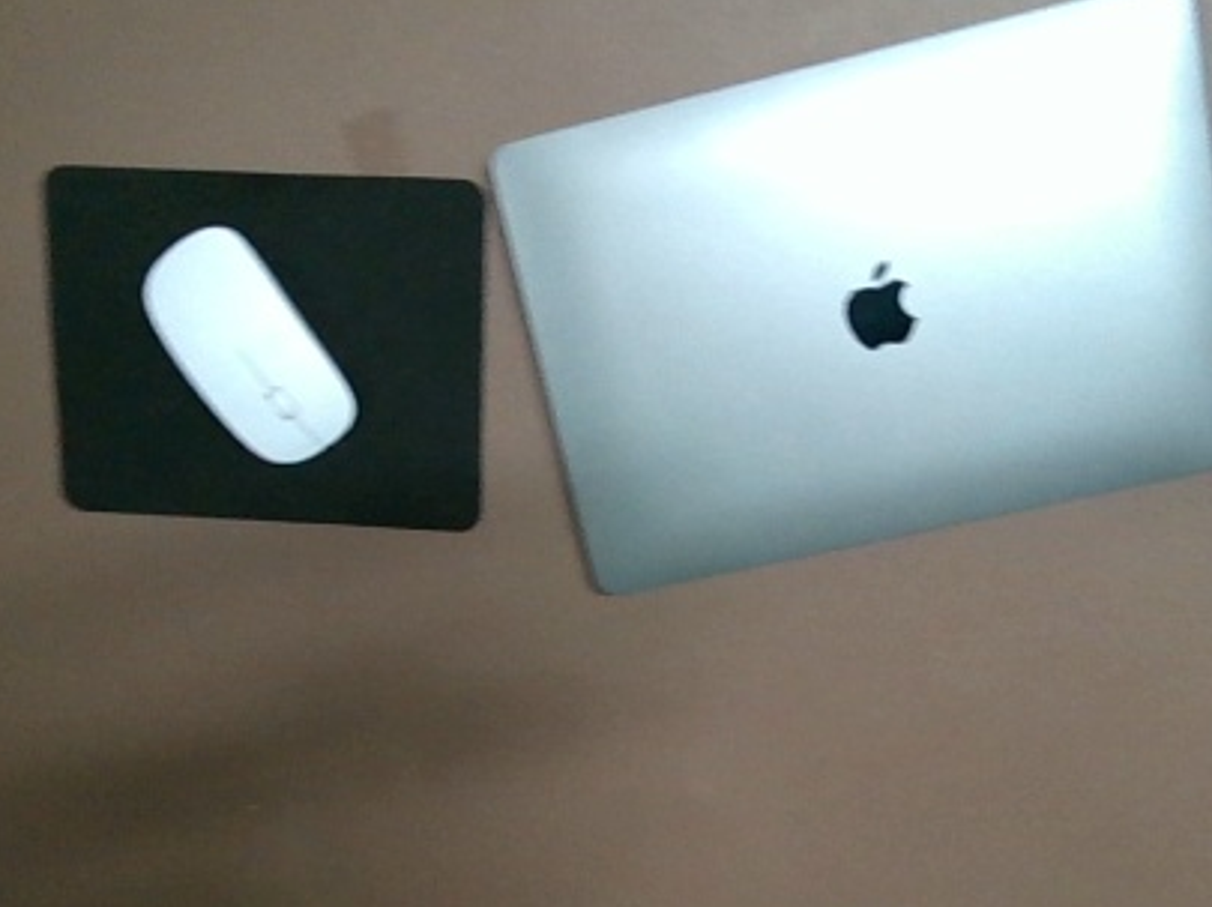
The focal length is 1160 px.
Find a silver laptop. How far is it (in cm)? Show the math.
Location: (881, 294)
Opposite edges: (837, 63), (947, 523)
Size in the image = √((947 − 837)² + (523 − 63)²) = 473 px
Physical size ≈ 20.9 cm
Distance from the camera = focal length × physical size ÷ size in the image = 1160 × 20.9 ÷ 473 = 51.3 cm
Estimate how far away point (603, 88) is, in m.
0.506
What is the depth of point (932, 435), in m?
0.526
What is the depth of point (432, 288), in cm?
53.0
